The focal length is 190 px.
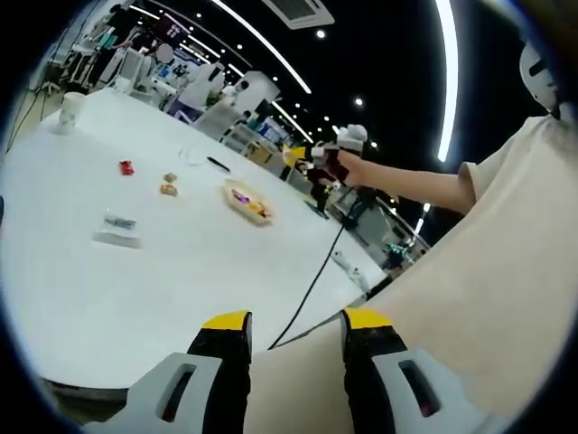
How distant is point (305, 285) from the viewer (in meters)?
0.48

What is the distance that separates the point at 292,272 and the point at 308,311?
124mm

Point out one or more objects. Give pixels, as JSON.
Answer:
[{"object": "smooth white tabletop", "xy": [108, 299]}, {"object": "thin black cable", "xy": [311, 286]}]

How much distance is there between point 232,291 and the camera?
0.29 metres

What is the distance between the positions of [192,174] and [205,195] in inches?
4.22

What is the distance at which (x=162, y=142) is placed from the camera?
19.73 inches

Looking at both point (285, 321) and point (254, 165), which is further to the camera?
point (254, 165)

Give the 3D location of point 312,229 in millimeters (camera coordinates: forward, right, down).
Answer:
(1024, 103, 41)

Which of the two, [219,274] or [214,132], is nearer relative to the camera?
[219,274]

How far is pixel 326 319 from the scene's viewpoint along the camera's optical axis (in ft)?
1.34

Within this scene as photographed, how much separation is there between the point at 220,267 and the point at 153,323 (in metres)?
0.17

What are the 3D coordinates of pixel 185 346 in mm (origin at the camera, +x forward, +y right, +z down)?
(155, -120, 139)

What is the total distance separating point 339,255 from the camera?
0.85m

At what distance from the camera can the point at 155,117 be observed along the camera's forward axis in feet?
2.08

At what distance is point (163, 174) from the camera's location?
1.266 ft

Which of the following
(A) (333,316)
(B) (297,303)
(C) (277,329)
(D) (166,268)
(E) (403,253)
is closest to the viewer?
(D) (166,268)

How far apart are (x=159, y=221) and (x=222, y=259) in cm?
13.6

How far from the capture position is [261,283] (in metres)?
0.36
